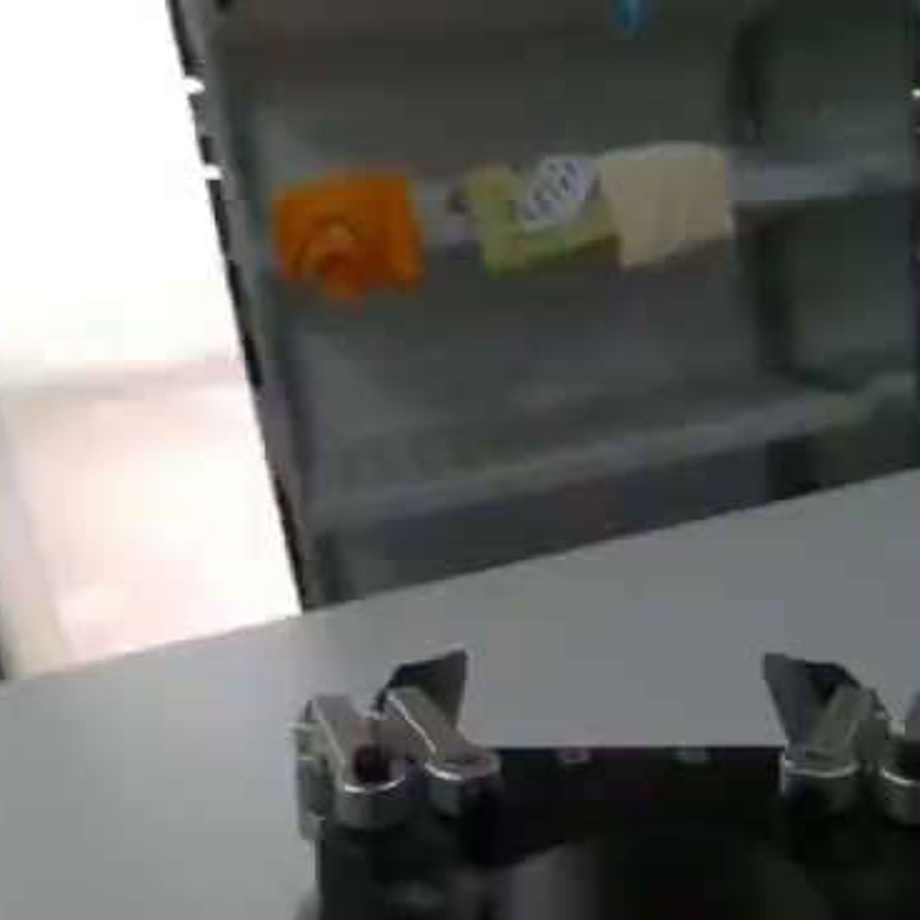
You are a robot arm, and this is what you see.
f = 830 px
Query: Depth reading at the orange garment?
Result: Around 41.1 inches
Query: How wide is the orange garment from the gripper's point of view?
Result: Around 7.1 inches
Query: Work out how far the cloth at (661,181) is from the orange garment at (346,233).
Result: Around 17.5 inches
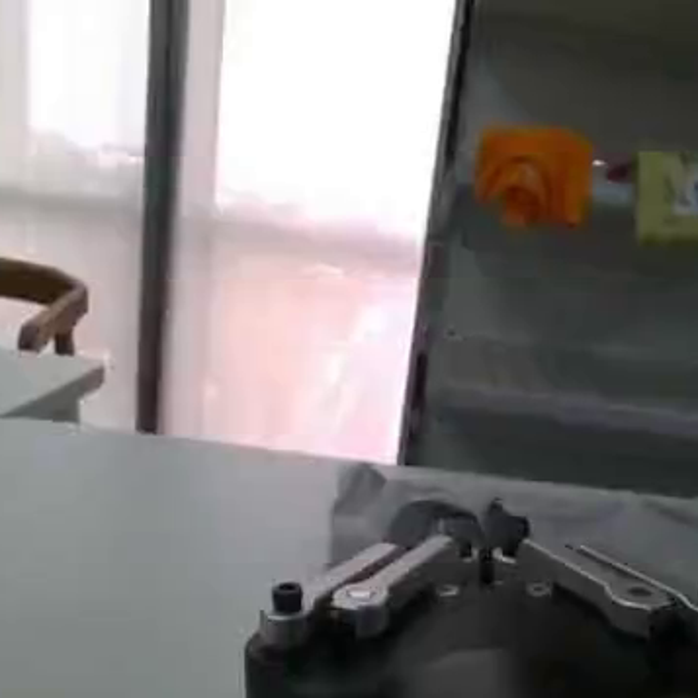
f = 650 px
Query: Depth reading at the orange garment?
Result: Around 38.6 inches
